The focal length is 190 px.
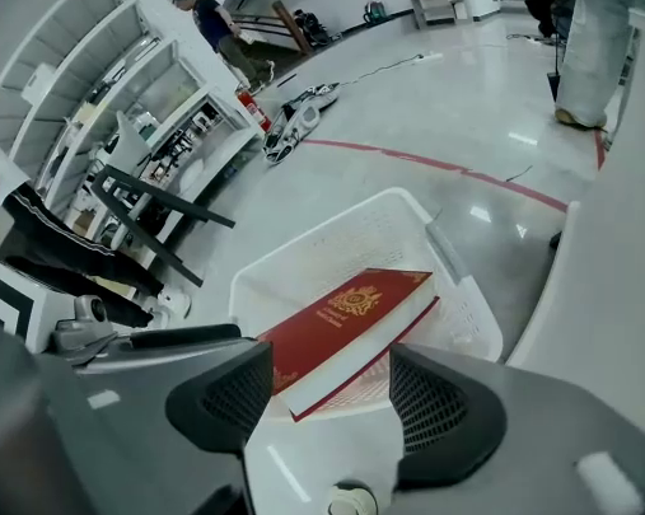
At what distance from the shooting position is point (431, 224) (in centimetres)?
21.2

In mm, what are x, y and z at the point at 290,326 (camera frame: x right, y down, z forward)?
(-52, 112, 304)

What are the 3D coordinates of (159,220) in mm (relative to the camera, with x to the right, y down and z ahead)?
(-1225, -263, 1189)

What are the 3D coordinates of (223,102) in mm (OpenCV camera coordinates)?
(-867, -1321, 1268)

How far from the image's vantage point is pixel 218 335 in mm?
149

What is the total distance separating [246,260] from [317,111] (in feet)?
3.218

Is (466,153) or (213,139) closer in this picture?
(466,153)

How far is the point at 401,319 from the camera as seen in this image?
0.804ft

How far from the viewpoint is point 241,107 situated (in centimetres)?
101.8

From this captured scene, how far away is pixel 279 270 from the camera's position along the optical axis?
14.47 inches

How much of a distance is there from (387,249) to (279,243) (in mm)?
422

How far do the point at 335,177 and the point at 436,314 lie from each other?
1.924ft

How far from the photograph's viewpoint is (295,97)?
1.357 meters

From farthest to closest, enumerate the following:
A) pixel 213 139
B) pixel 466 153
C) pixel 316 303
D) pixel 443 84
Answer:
pixel 213 139 → pixel 443 84 → pixel 466 153 → pixel 316 303

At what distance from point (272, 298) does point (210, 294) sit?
529 mm

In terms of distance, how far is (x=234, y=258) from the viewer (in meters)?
0.792

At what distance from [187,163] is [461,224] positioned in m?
2.049

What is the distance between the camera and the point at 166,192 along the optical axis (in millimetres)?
644

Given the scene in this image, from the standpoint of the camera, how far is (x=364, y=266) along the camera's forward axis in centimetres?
40.3

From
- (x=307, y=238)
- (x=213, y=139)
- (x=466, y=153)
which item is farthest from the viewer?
(x=213, y=139)

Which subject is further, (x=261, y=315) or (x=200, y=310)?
(x=200, y=310)

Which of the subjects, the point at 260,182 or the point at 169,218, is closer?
the point at 260,182

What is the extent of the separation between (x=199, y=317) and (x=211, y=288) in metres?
0.141
